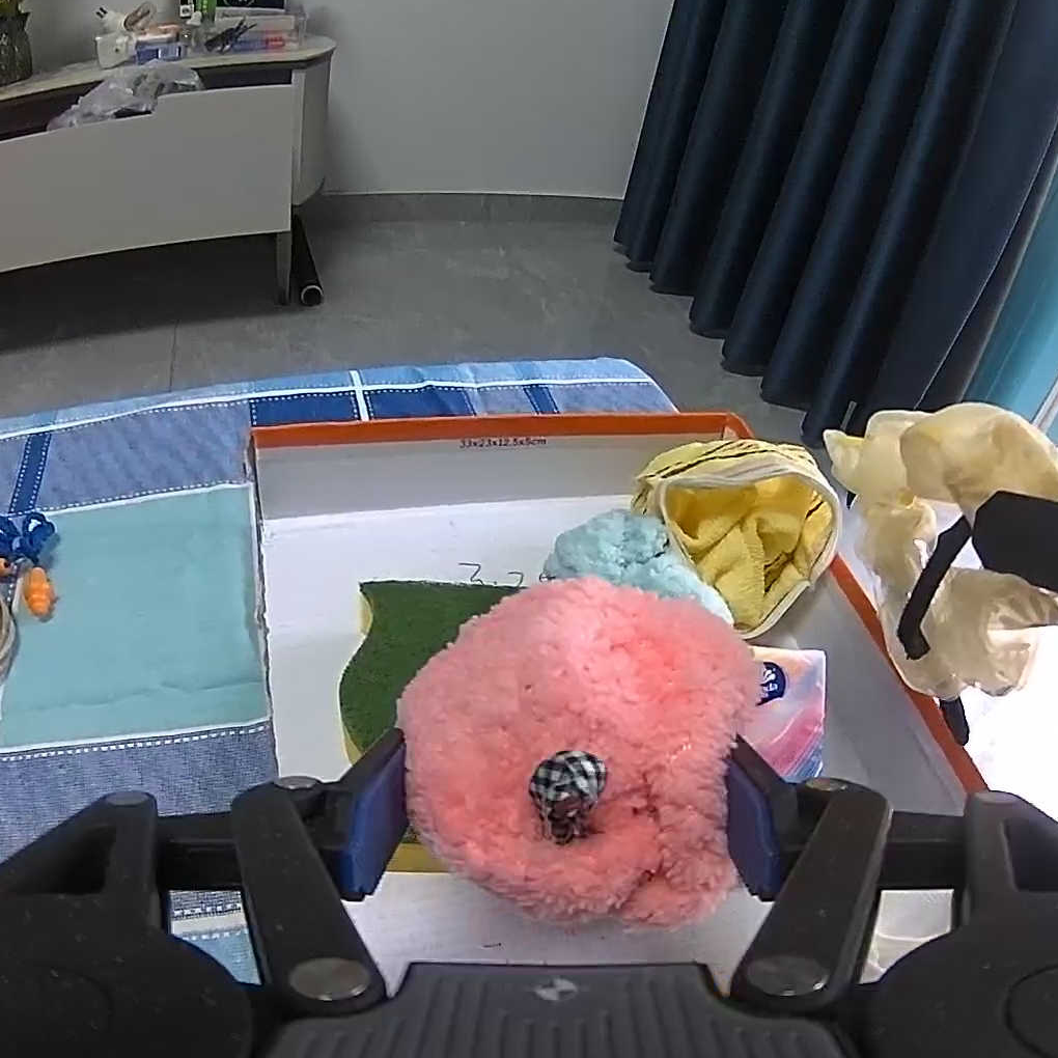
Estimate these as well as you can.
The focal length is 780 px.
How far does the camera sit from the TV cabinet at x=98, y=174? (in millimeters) 719
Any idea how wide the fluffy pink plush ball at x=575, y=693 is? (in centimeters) 5.5
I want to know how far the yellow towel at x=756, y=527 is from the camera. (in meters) 0.267
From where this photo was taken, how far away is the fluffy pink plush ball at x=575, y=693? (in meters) 0.129
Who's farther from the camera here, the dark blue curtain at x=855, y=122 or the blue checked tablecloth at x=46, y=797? dark blue curtain
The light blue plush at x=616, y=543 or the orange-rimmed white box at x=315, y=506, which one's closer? light blue plush
